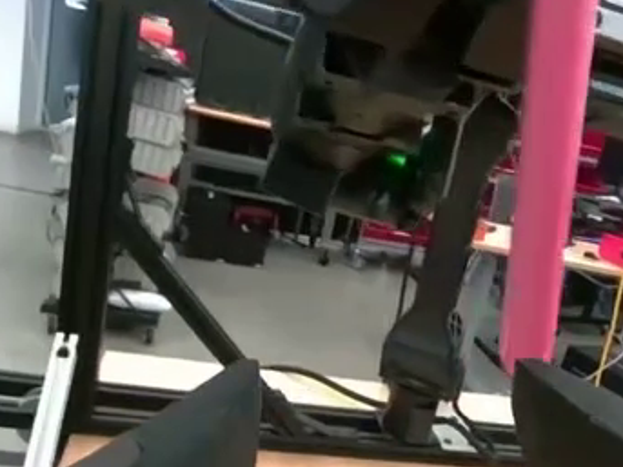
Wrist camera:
Distance between end-effector fingertips and the pinkish handle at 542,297 in mm?
36
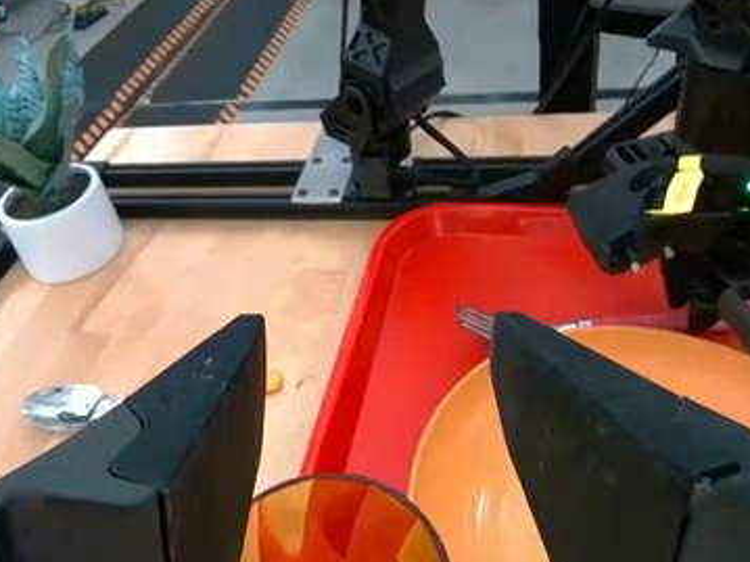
Distance between end-effector fingertips and the cup at 352,533 in mm?
179
